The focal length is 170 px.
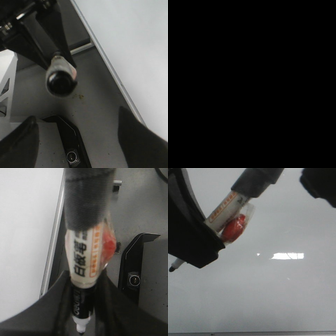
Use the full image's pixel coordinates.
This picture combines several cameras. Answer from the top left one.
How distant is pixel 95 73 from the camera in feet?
4.105

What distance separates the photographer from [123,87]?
1.510 feet

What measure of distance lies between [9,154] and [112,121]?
1066mm

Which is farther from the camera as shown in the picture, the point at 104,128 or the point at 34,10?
the point at 104,128

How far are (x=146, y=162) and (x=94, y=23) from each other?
0.515 metres

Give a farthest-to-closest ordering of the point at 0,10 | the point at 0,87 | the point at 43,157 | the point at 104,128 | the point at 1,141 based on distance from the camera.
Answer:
the point at 104,128 > the point at 43,157 > the point at 0,87 > the point at 0,10 > the point at 1,141

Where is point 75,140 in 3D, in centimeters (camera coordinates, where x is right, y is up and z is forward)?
(-4.6, -30.0, 92.0)

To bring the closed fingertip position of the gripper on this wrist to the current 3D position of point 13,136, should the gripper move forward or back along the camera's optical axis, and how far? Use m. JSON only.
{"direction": "back", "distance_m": 0.033}

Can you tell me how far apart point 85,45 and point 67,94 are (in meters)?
1.157

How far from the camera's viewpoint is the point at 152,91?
0.386 metres

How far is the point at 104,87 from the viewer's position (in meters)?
1.198

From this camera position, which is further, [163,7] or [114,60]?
[114,60]

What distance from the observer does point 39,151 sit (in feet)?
2.117

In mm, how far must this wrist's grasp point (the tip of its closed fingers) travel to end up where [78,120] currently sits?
1024

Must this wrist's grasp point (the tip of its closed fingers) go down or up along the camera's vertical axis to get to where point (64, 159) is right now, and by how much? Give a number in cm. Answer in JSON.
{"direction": "down", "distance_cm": 32.1}

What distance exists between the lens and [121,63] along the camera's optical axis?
460 millimetres

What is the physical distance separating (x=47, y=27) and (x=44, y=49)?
25mm

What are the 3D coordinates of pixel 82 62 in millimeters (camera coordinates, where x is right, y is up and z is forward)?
(-9, 161, 1302)

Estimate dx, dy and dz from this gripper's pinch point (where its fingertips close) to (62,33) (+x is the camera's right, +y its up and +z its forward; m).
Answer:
(-0.020, 0.082, 0.062)

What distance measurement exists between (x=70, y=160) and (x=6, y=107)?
45.9 centimetres

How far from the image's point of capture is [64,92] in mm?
118

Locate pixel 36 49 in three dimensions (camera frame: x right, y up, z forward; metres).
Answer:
(-0.049, 0.036, 0.176)

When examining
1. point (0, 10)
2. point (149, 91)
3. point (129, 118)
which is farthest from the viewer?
point (149, 91)

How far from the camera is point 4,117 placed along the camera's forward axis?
0.542 metres

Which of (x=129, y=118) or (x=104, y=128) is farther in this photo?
(x=104, y=128)

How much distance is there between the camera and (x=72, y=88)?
0.396ft

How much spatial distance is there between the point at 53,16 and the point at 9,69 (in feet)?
1.103
